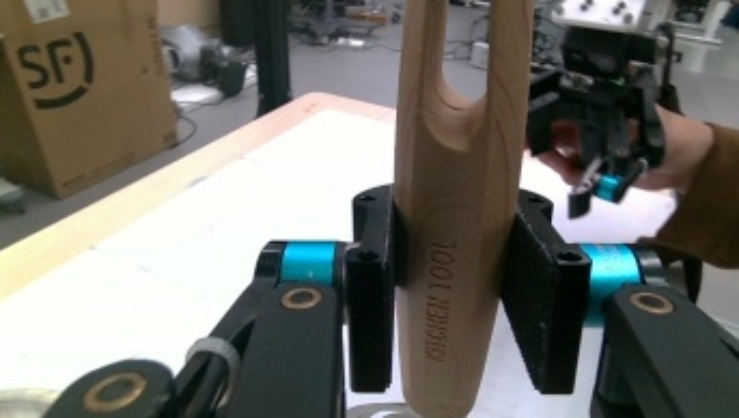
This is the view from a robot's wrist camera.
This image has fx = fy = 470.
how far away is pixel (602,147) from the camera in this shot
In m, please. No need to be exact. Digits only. 0.3
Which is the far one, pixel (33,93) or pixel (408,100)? pixel (33,93)
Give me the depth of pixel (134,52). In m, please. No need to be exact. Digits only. 1.7
